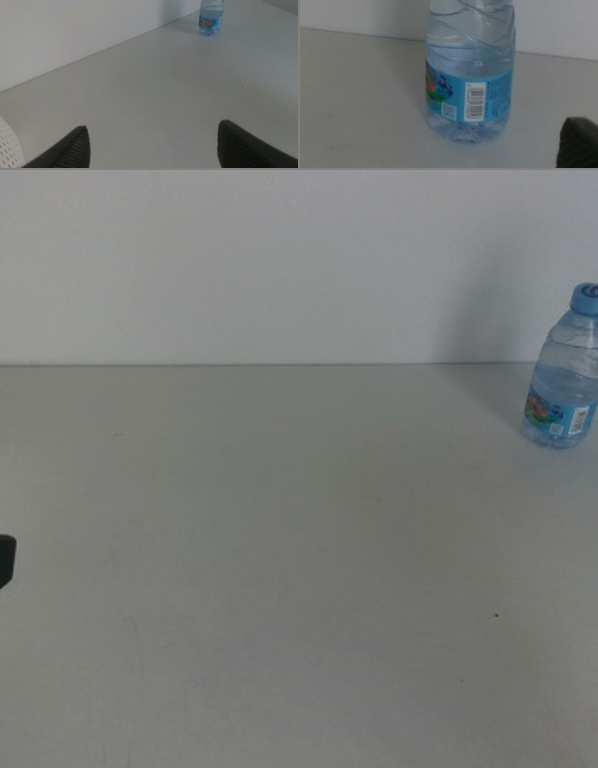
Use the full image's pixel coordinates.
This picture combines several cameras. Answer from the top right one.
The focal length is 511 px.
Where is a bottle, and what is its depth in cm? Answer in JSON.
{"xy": [471, 32], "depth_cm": 35.2}
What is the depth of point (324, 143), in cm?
39.4
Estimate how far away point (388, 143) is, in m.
0.39
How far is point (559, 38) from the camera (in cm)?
49.7
